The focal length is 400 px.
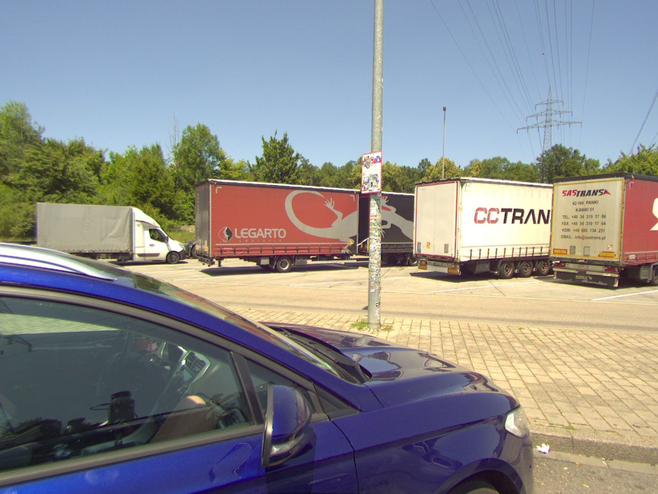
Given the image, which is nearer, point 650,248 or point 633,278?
point 650,248

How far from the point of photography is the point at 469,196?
16166mm

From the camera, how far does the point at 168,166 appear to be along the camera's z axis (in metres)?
43.8

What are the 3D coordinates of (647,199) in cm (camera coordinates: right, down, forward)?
(1201, -172, 1550)

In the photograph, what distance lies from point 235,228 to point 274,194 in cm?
238

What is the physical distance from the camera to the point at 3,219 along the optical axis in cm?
2790

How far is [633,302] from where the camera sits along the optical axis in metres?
11.2

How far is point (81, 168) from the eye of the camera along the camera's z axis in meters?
39.5

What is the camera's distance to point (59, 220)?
2035cm

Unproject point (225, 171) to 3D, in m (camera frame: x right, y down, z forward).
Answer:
(-11.10, -7.76, 43.30)

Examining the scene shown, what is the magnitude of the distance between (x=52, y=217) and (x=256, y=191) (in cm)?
1091

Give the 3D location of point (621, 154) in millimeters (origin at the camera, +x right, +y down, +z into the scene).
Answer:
(27489, -8333, 38742)

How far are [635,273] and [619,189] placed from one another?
11.1 feet

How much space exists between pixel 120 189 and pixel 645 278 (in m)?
39.4

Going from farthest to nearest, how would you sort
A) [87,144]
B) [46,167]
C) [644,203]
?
[87,144] → [46,167] → [644,203]

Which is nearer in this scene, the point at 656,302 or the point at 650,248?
the point at 656,302

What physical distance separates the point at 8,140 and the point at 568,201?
160 ft

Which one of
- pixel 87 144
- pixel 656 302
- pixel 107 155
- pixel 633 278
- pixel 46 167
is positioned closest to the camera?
pixel 656 302

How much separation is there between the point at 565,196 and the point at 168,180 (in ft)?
107

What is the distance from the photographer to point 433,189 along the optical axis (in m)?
16.8

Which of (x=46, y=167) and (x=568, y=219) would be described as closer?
(x=568, y=219)

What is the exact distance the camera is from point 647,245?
15.6 meters

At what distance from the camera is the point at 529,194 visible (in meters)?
18.2
